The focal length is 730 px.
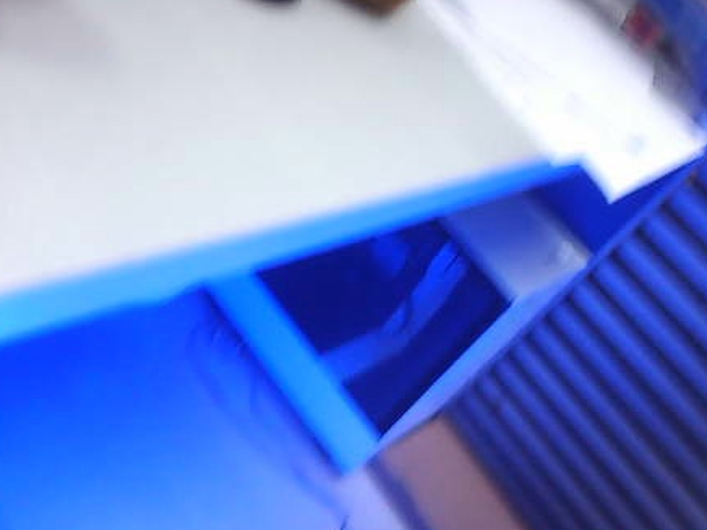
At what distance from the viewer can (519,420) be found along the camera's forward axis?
1165 mm

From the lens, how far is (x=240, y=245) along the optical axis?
0.913 feet

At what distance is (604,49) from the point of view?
0.648 meters

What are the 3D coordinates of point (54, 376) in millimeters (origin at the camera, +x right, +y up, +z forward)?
(-404, -152, 1009)

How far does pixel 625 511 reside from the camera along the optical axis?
42.84 inches

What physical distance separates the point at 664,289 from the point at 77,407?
0.798 m

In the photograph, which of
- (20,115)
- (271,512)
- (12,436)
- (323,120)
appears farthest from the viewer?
(271,512)

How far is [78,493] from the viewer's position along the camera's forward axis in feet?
2.976

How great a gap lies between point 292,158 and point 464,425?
99.5 cm

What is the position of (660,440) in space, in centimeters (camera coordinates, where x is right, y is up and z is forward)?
(43.7, -24.9, 102.5)

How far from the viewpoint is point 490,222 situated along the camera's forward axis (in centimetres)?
90.2

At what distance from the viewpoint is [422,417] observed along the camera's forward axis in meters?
1.115

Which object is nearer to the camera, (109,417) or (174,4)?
(174,4)

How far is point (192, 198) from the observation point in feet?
0.903

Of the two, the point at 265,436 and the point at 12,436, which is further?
the point at 265,436

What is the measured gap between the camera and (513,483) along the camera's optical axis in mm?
1205

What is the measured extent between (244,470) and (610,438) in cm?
53.8

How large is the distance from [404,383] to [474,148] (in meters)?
0.626

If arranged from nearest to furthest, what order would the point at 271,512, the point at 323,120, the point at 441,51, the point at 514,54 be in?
the point at 323,120, the point at 441,51, the point at 514,54, the point at 271,512

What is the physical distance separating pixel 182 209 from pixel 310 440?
0.902 metres

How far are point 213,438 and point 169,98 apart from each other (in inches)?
32.11

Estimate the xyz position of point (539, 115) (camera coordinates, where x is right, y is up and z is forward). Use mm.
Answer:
(123, 99, 490)

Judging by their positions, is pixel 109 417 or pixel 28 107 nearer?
pixel 28 107
